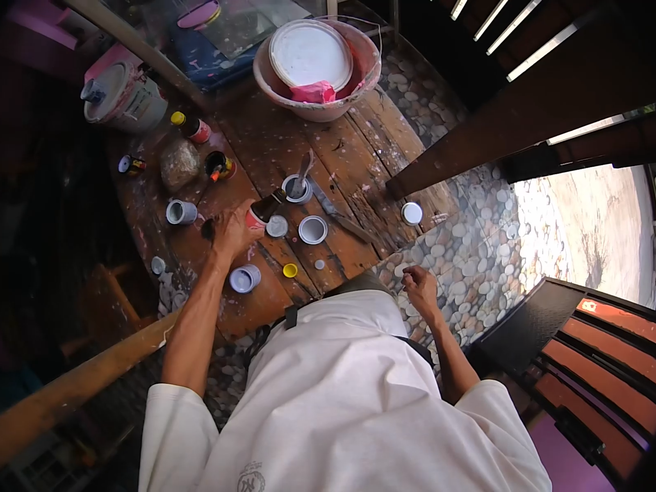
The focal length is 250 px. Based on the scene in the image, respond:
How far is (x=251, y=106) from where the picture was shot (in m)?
0.55

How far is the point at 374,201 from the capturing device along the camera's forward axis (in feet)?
1.84

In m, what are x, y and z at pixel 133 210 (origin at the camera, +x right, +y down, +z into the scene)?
(-0.566, -0.109, 0.571)

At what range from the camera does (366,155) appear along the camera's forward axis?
0.55 meters

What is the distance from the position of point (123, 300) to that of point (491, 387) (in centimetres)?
98.2

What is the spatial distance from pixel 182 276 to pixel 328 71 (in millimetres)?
601

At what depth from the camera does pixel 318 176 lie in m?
0.56

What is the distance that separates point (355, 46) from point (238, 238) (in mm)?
462

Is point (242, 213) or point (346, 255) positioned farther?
point (346, 255)

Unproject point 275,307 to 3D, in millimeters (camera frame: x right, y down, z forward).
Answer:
(-123, 145, 572)

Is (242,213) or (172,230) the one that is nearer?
(242,213)

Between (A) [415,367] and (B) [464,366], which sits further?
(B) [464,366]

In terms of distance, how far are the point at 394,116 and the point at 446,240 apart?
3.033 ft

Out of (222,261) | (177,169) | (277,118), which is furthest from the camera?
(277,118)

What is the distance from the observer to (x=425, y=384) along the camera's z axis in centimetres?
31.1

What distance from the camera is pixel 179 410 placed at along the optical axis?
0.20 metres

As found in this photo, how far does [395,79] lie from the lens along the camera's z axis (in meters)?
1.23

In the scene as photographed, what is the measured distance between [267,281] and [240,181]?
0.806 feet

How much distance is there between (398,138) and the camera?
54.6 centimetres

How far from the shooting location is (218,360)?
1341mm

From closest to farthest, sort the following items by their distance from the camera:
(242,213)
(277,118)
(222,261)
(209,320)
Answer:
(209,320)
(222,261)
(242,213)
(277,118)

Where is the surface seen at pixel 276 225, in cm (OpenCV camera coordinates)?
(-11.5, -4.6, 55.6)

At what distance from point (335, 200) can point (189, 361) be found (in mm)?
433
